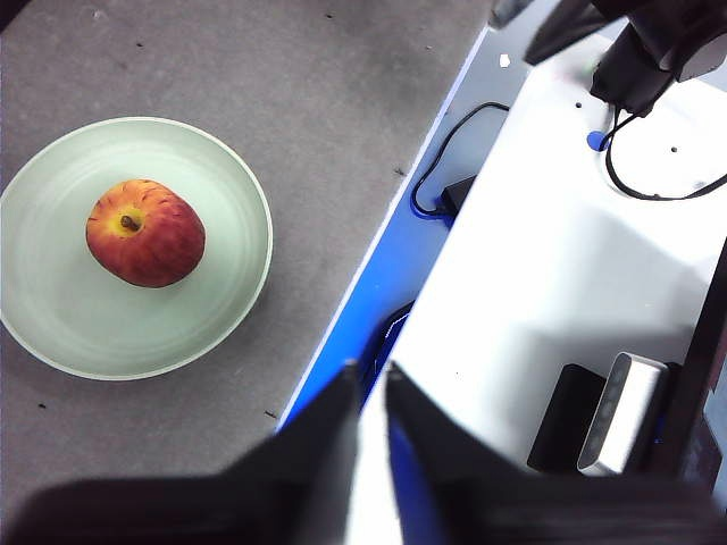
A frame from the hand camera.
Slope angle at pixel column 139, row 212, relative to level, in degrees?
14 degrees
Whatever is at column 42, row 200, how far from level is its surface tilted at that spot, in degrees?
28 degrees
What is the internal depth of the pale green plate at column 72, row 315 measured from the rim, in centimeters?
2.0 cm
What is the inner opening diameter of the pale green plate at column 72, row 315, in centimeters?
17.7 cm
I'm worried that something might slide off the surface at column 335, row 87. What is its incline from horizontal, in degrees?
0 degrees
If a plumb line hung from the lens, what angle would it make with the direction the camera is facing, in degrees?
15 degrees
